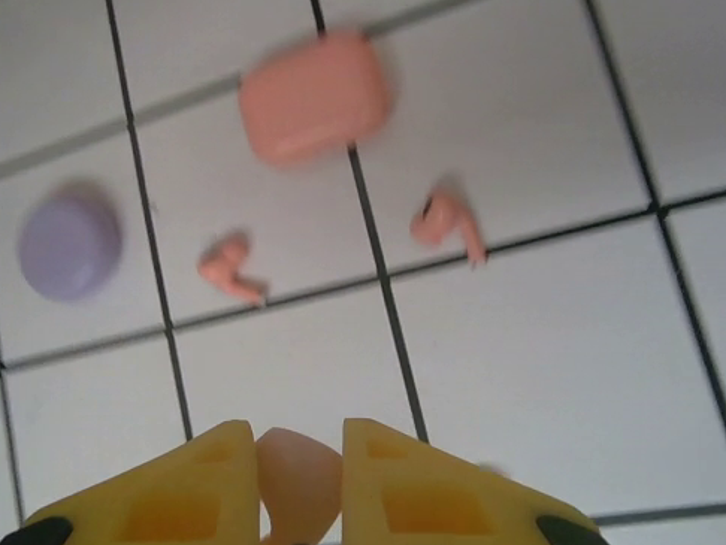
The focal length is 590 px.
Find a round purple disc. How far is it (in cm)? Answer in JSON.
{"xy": [67, 244], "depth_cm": 26.4}
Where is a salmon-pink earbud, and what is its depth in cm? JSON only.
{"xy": [301, 490], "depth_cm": 9.1}
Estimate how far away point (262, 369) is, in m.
0.25
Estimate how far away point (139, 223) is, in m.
0.28
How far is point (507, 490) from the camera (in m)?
0.07
